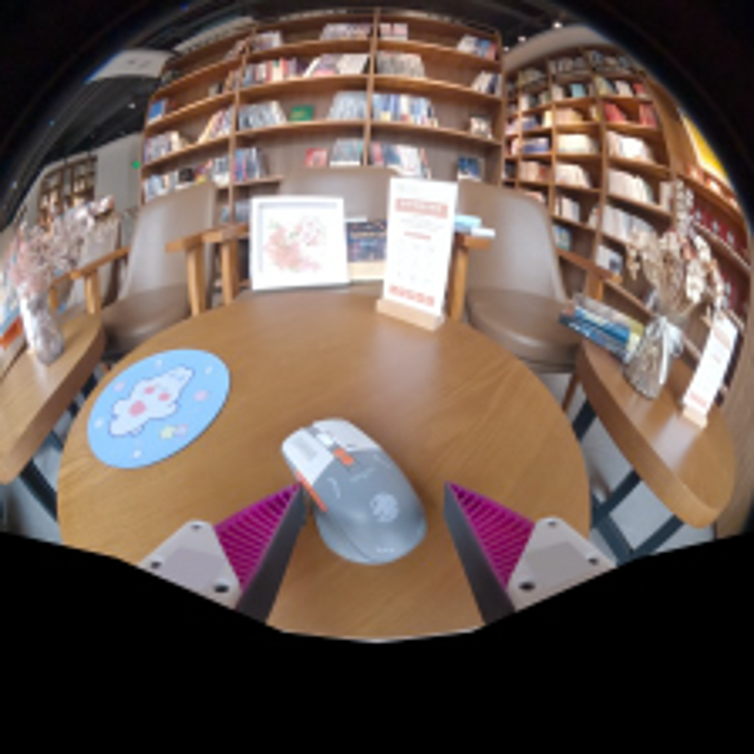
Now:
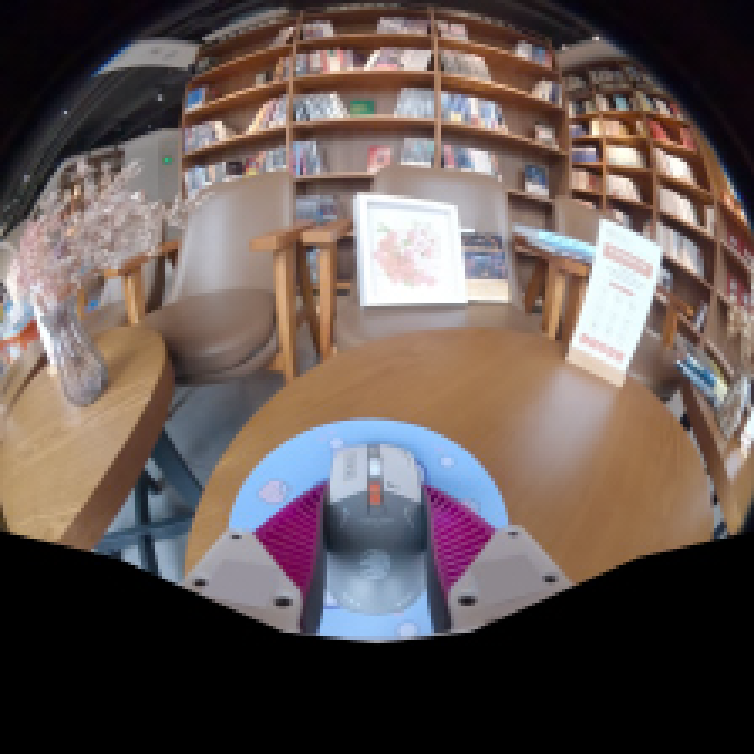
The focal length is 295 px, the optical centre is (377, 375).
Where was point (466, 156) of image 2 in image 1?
[394, 153]
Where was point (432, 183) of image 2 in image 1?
[330, 180]
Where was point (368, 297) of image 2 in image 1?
[258, 283]
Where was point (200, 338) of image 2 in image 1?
[131, 322]
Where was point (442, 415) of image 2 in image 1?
[227, 347]
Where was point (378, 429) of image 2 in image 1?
[184, 355]
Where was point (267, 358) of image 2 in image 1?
hidden
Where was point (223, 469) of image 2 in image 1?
[105, 380]
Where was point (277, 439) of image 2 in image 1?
[134, 363]
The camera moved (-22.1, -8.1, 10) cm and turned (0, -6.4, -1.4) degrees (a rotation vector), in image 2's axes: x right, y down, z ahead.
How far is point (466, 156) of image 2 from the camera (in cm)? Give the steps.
In image 1: (394, 153)
Lens distortion: too large to triangulate
Estimated depth ≈ 128.1 cm
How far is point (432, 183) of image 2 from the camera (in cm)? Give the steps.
In image 1: (330, 180)
Lens distortion: too large to triangulate
Estimated depth ≈ 77.8 cm
